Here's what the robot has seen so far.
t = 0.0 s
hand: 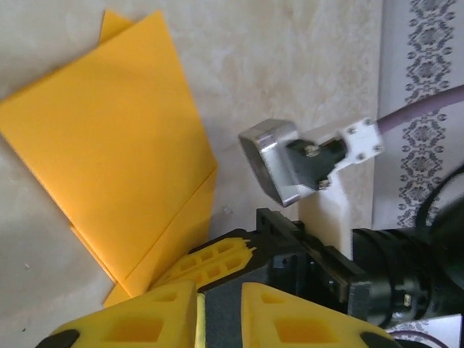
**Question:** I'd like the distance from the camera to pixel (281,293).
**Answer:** ~83 mm

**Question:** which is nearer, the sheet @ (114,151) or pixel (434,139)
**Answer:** the sheet @ (114,151)

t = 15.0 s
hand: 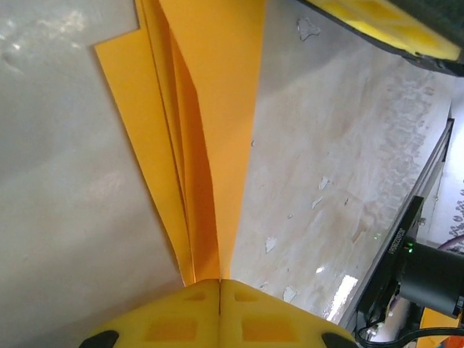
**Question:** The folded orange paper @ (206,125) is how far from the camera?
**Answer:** ~80 mm

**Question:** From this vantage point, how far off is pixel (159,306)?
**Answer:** ~74 mm

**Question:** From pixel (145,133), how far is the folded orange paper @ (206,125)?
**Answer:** ~17 mm

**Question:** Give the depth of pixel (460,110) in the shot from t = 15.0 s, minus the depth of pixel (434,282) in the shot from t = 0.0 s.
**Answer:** 349 mm

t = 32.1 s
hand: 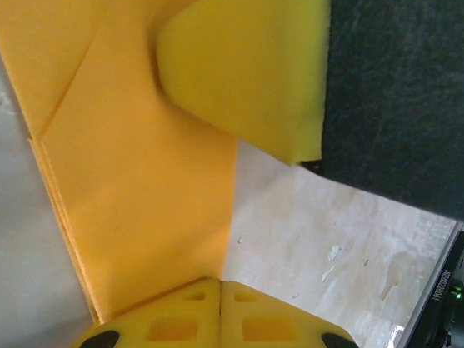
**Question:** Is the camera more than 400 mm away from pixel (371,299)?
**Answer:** no

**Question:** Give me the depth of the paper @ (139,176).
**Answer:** ~72 mm

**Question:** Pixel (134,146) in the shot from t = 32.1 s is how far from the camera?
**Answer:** ~70 mm

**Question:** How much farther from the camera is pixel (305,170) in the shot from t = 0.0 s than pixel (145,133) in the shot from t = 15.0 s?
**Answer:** 90 mm

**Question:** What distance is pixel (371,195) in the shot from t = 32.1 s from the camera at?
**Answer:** ~174 mm

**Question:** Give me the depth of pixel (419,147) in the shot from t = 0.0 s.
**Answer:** ~649 mm

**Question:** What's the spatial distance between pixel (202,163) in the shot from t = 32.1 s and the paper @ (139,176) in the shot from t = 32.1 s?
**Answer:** ~18 mm

